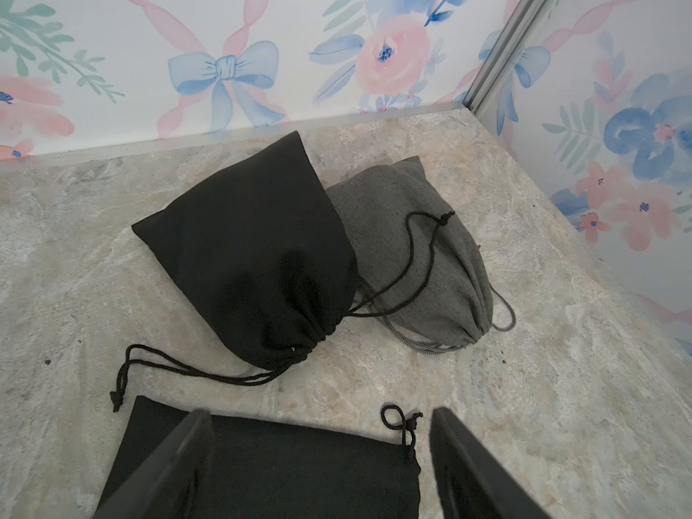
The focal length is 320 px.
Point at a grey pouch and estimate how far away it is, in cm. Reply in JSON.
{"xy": [450, 313], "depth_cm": 32.0}
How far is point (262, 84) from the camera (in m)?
0.450
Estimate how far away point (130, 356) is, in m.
0.288
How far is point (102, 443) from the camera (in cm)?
25.2
